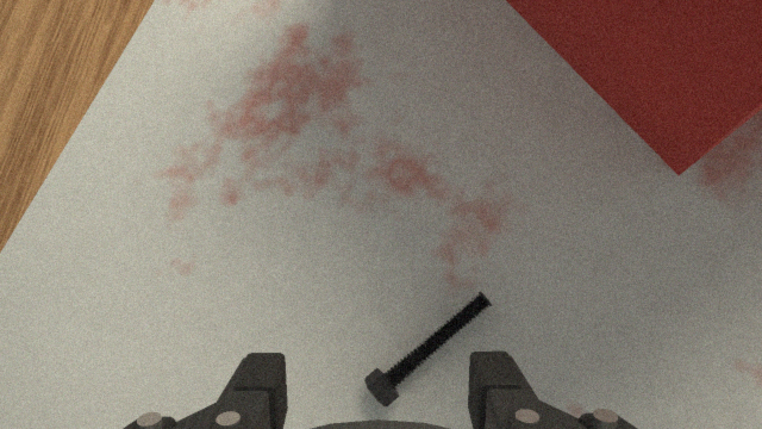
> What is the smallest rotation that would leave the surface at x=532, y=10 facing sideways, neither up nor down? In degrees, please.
0 deg
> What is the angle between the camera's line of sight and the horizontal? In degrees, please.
75 deg
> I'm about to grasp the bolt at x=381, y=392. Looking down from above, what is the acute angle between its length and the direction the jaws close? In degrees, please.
39 deg
